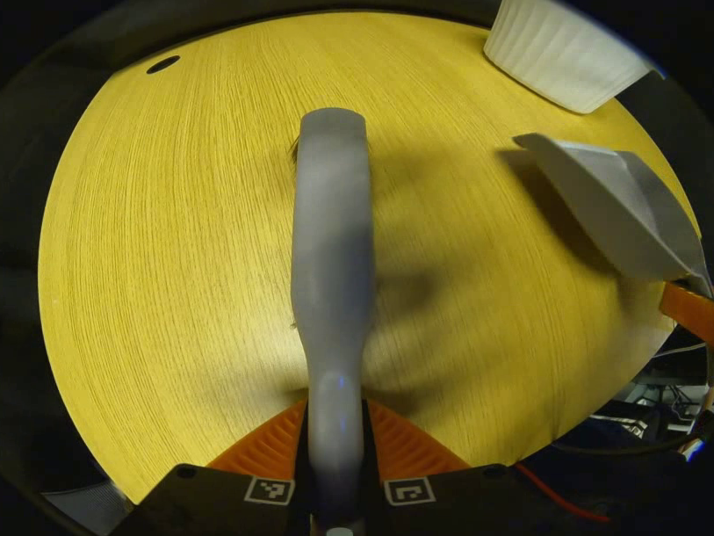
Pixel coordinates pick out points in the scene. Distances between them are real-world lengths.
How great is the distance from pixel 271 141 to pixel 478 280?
16.9 centimetres

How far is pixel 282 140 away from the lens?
16.7cm

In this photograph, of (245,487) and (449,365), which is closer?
(245,487)

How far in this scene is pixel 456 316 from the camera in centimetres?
15.8

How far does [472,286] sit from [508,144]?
0.493 ft

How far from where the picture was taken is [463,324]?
15.7cm

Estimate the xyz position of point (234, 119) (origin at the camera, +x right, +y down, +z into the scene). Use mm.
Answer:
(-86, -126, 164)

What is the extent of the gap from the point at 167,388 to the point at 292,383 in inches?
3.05

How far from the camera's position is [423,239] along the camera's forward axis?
0.544ft

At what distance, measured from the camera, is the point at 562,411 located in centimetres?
15.3

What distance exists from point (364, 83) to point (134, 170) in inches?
7.72

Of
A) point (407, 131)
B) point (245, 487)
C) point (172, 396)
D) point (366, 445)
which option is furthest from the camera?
point (407, 131)

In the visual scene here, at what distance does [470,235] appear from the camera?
17.0 cm

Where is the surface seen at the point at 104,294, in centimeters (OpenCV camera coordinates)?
(-16.5, 1.5, 12.9)

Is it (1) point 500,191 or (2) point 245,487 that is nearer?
(2) point 245,487

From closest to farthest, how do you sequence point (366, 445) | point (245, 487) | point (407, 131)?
point (245, 487)
point (366, 445)
point (407, 131)

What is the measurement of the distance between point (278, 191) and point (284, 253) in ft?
0.145

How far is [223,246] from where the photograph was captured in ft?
0.478

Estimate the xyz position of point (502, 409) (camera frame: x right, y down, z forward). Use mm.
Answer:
(100, 104, 148)

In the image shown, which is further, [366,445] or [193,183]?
[193,183]

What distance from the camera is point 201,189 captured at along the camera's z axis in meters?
0.151

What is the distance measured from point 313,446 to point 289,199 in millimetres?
145

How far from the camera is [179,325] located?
0.435ft
